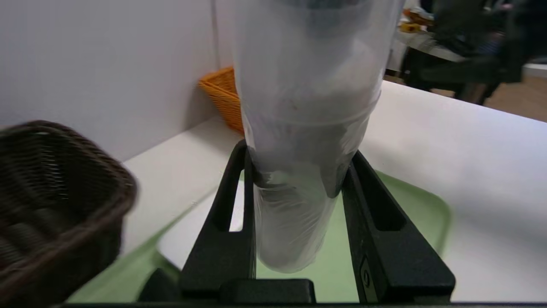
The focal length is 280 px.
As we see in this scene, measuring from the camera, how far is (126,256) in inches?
11.09

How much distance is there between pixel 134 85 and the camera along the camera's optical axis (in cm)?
39.5

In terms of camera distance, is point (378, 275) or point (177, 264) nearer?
point (378, 275)

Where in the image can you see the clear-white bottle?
(298,106)

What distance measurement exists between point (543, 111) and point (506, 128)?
5.461ft

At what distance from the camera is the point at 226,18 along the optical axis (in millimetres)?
481

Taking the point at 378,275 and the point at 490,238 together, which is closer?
the point at 378,275

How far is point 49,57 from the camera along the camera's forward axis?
304 mm

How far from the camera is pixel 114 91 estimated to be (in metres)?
0.375

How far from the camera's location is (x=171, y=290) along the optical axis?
0.229m

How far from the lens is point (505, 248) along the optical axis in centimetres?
31.6

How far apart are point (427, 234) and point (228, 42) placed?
443mm

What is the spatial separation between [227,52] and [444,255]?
1.518 ft

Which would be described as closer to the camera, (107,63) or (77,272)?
(77,272)

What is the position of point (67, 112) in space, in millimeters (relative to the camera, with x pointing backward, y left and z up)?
(-339, 256, 53)

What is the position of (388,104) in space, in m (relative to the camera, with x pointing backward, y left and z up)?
(-0.606, -0.255, 0.113)

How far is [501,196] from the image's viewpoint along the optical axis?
38.3cm

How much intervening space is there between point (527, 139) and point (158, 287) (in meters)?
0.642
